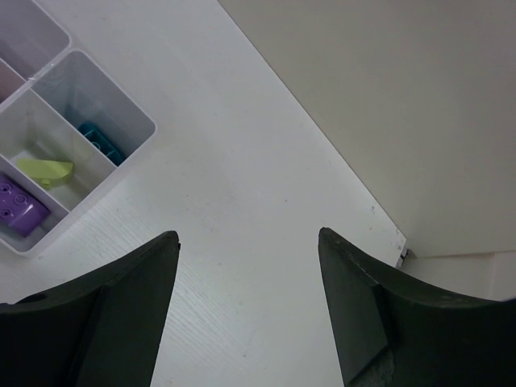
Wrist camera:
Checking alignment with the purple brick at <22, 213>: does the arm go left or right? left
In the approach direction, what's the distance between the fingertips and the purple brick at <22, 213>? approx. 95 mm
